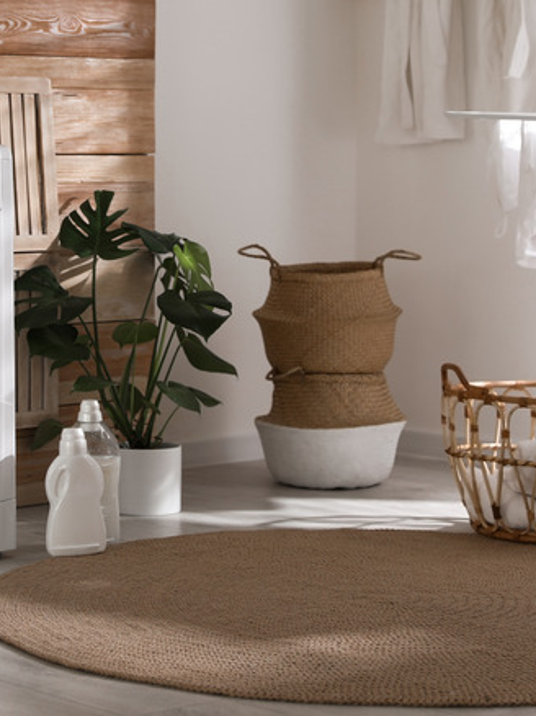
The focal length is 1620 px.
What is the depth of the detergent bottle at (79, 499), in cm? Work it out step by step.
Opposite edges: (70, 428), (76, 555)
Actual span: about 24.3 cm
Span in the image = sqrt((76 - 70)^2 + (555 - 428)^2) = 127 px
Distance from the camera = focal length * actual span / span in the image = 1620 * 24.3 / 127 = 310.0 cm
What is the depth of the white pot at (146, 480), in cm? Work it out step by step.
Opposite edges: (150, 448), (150, 518)
Actual span: about 15.7 cm
Span in the image = 518 - 448 = 70 px
Distance from the camera = focal length * actual span / span in the image = 1620 * 15.7 / 70 = 363.3 cm
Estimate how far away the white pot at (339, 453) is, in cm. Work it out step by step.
Opposite edges: (255, 426), (403, 429)
Actual span: about 36.8 cm
Span in the image = sqrt((403 - 255)^2 + (429 - 426)^2) = 148 px
Distance from the camera = focal length * actual span / span in the image = 1620 * 36.8 / 148 = 402.8 cm
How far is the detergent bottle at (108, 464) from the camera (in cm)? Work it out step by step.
Opposite edges: (82, 400), (119, 537)
Actual span: about 27.9 cm
Span in the image = sqrt((119 - 82)^2 + (537 - 400)^2) = 142 px
Distance from the camera = focal length * actual span / span in the image = 1620 * 27.9 / 142 = 318.3 cm
